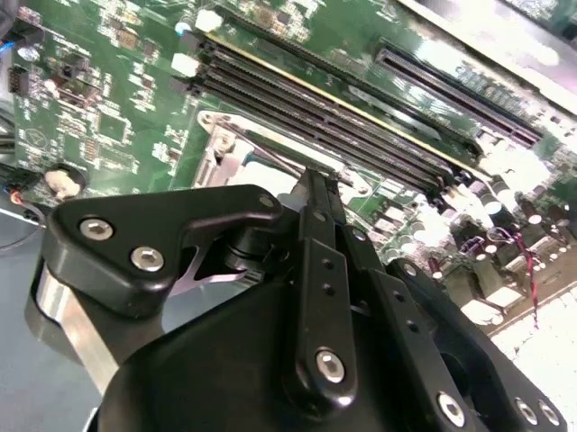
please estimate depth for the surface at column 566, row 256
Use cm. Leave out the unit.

19.7

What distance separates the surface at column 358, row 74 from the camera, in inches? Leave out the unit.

6.4

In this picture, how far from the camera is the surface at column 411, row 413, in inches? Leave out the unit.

2.6

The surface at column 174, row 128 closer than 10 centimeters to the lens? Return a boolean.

false

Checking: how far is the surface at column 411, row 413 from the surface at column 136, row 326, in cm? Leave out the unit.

5.5

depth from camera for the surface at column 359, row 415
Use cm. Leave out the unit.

6.5

